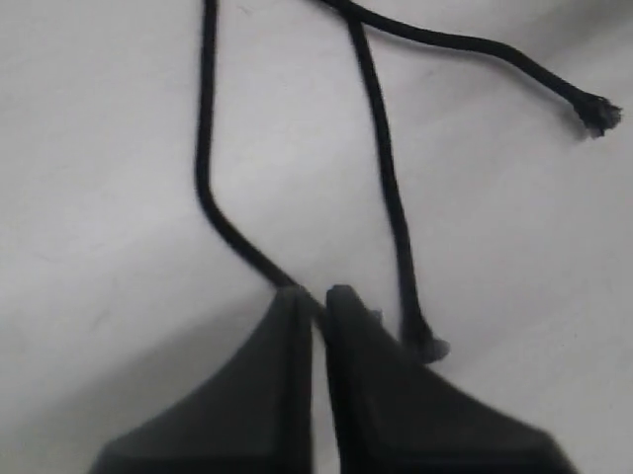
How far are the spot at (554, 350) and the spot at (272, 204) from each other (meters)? Approximately 0.164 m.
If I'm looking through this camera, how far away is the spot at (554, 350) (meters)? Approximately 0.255 m.
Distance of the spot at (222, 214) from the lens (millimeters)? Approximately 223 mm.
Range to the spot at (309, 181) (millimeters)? Approximately 234 mm.
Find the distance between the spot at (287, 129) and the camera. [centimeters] Approximately 23.3 cm.
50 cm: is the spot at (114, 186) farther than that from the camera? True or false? False.
